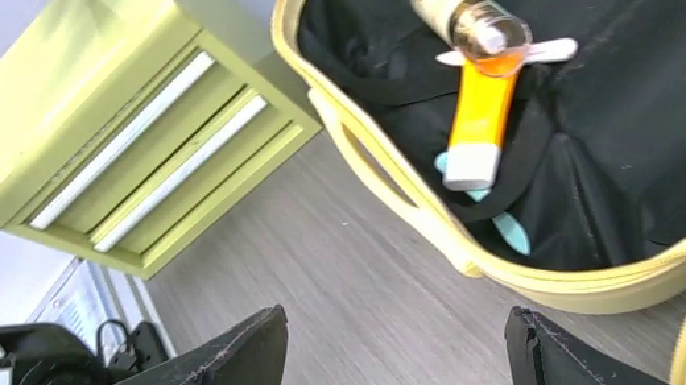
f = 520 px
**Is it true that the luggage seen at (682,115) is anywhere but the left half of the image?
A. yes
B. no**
A

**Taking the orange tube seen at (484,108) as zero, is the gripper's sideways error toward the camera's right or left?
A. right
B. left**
B

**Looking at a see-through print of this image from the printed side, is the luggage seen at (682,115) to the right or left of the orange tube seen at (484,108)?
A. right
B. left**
A

